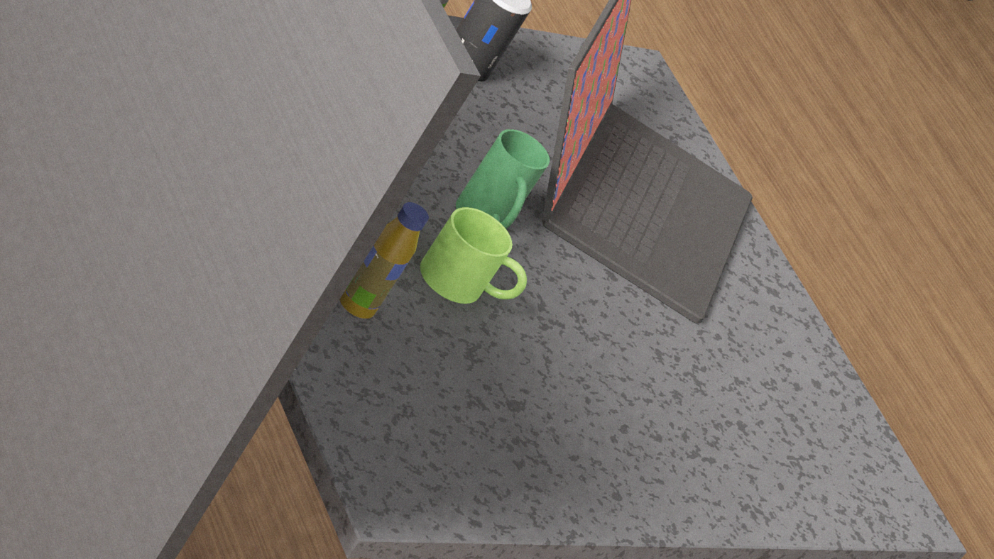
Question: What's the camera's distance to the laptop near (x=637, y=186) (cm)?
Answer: 317cm.

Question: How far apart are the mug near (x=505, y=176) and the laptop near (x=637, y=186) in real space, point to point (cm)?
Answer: 31cm.

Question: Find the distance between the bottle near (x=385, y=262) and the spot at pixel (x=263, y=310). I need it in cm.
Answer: 46cm.

